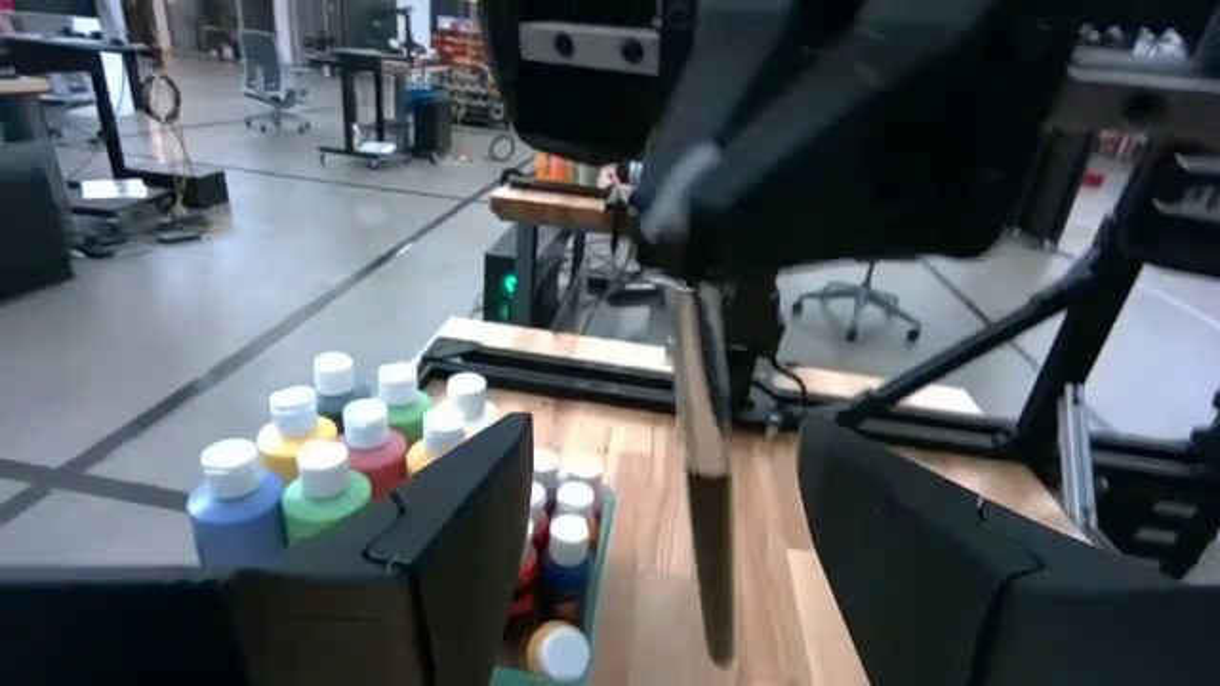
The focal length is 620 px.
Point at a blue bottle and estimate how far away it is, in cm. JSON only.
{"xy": [235, 498], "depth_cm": 34.5}
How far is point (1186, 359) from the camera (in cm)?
314.3
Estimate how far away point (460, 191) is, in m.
4.952
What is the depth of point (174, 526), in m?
1.563
